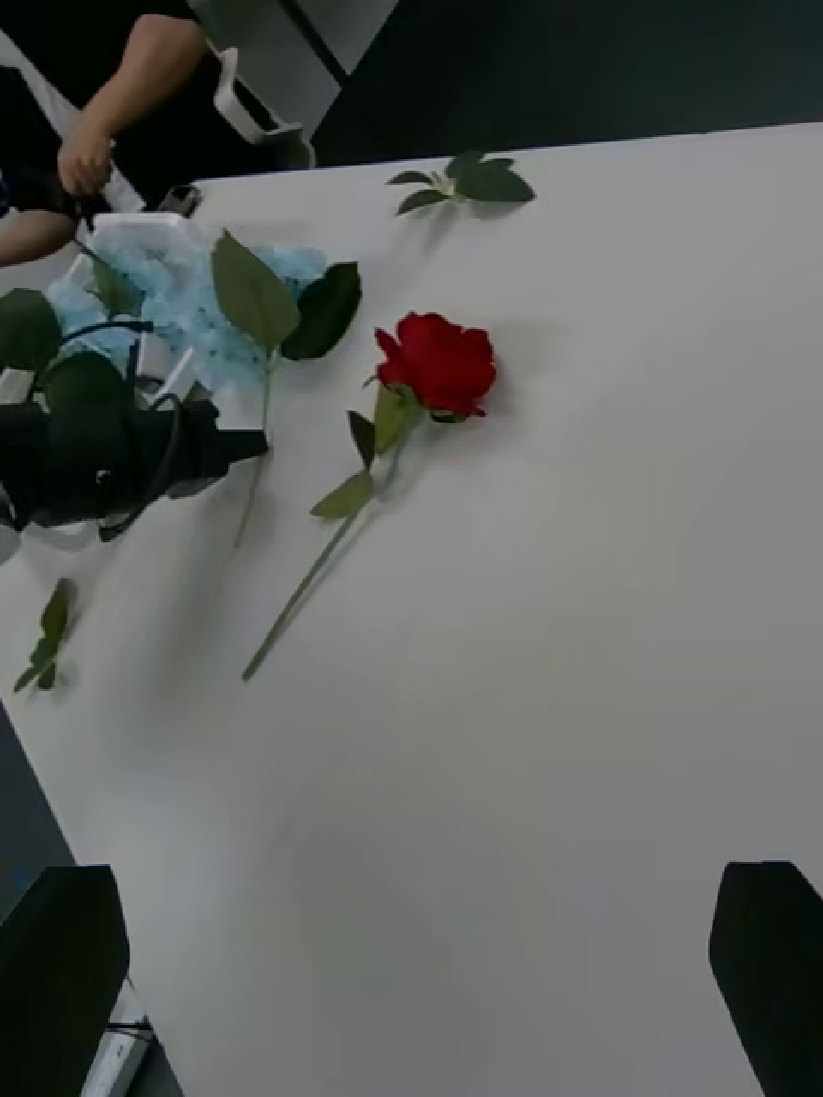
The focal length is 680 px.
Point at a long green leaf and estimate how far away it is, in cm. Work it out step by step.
Position in the image: (244, 287)
Opposite edges: (211, 259), (290, 333)
Span in pixels = sqrt((290 - 211)**2 + (333 - 259)**2) = 108 px
True span ~ 9.2 cm
Distance = focal length * true span / span in pixels = 680 * 9.2 / 108 = 57.9 cm
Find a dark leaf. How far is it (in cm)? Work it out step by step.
Position in the image: (326, 311)
Opposite edges: (308, 358), (342, 265)
Span in pixels = sqrt((342 - 308)**2 + (358 - 265)**2) = 99 px
True span ~ 10.1 cm
Distance = focal length * true span / span in pixels = 680 * 10.1 / 99 = 69.4 cm
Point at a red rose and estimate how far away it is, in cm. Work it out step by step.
Position in the image: (438, 364)
Opposite edges: (383, 365), (492, 365)
Span in pixels = 492 - 383 = 109 px
True span ~ 7.7 cm
Distance = focal length * true span / span in pixels = 680 * 7.7 / 109 = 48.0 cm
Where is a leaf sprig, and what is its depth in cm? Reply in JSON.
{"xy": [472, 177], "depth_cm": 60.2}
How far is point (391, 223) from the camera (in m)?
0.666
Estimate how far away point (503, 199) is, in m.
0.574
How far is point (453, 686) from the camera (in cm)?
41.4
